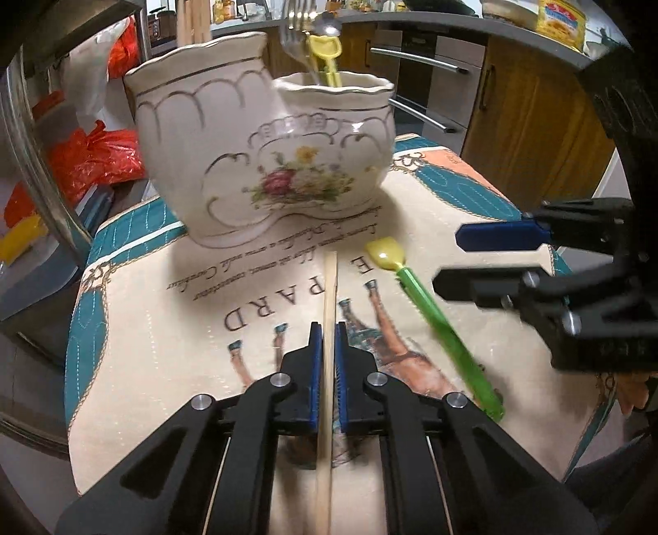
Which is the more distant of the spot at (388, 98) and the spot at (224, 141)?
The spot at (388, 98).
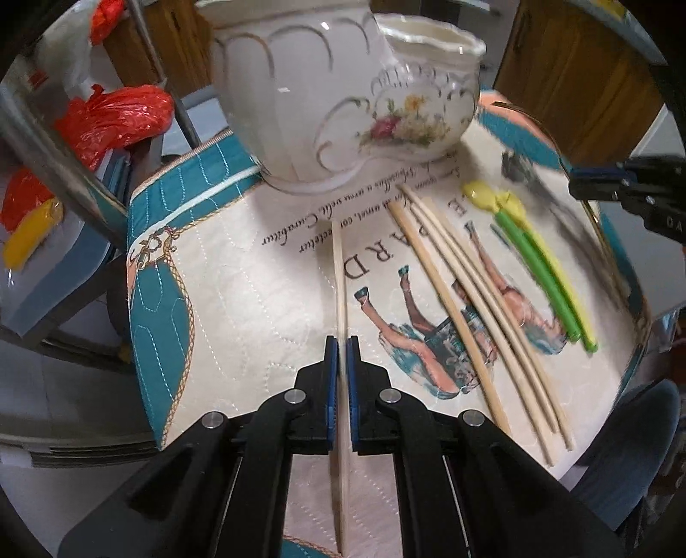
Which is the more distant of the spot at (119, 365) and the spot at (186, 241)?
The spot at (119, 365).
